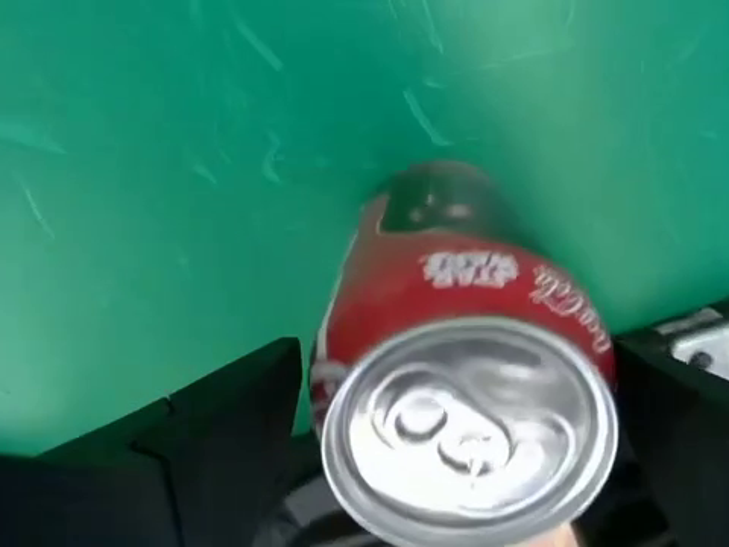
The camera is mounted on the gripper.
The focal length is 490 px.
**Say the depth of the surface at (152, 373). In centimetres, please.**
24 cm

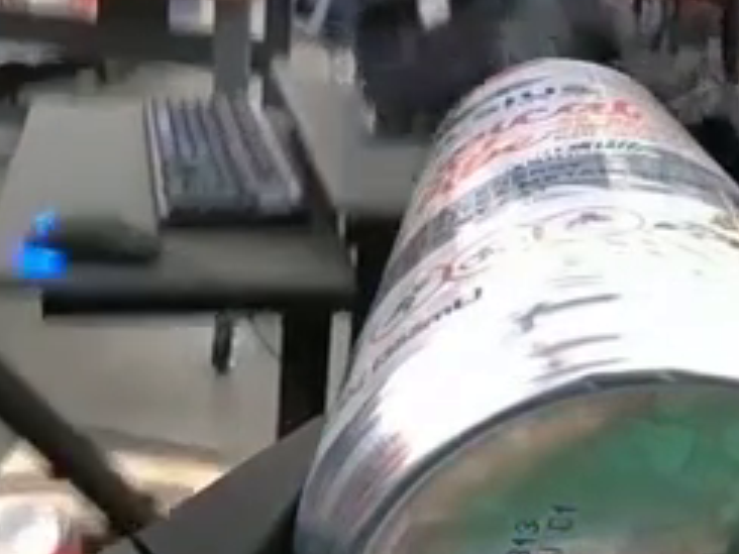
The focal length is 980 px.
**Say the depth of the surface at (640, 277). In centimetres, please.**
8 cm

